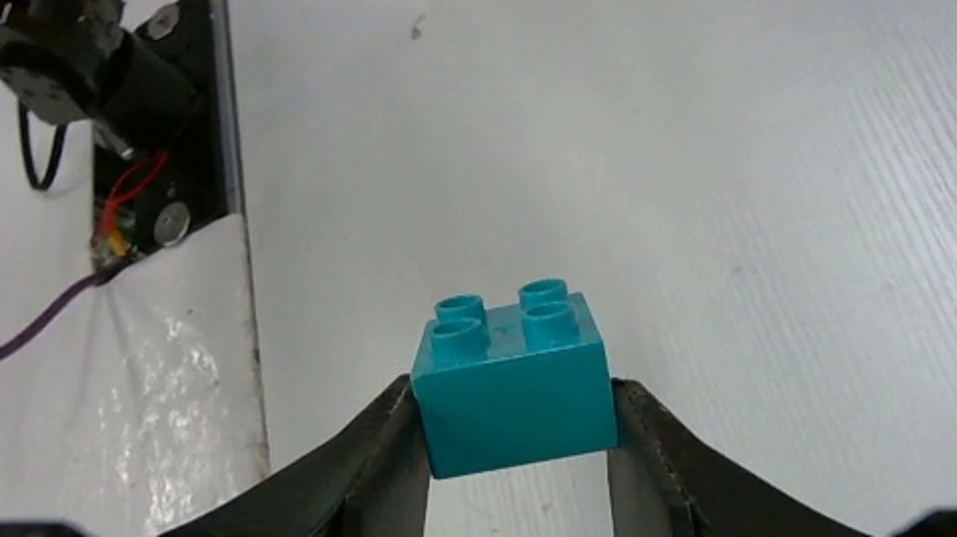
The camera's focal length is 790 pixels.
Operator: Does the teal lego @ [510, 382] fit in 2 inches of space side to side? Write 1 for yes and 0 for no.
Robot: 1
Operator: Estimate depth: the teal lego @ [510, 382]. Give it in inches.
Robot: 5.0 inches.
